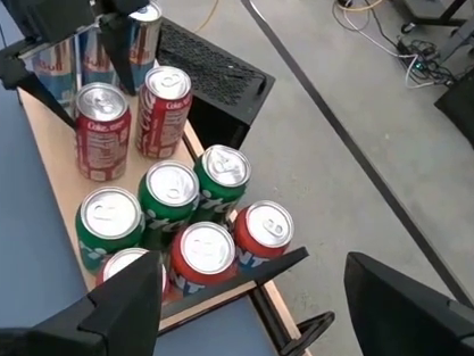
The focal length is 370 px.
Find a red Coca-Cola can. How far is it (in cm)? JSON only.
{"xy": [165, 94], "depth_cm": 44.1}
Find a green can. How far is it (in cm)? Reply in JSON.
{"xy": [109, 216], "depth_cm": 34.4}
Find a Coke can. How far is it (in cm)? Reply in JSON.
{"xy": [202, 266], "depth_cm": 35.0}
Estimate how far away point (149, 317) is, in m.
0.085
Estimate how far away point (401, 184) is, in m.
1.952
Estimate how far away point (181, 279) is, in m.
0.361
